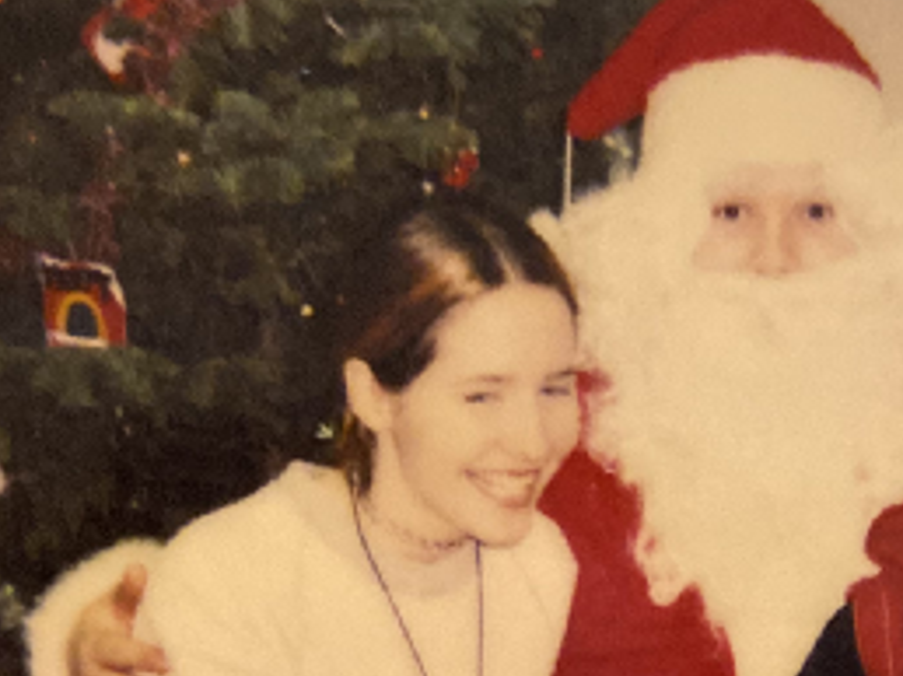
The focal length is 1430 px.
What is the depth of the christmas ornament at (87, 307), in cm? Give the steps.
Edge pixels: (81, 260), (81, 348)
True span ≈ 9.1 cm
Span in pixels = 348 - 260 = 88 px
Distance from the camera = focal length × true span / span in pixels = 1430 × 9.1 / 88 = 147.9 cm
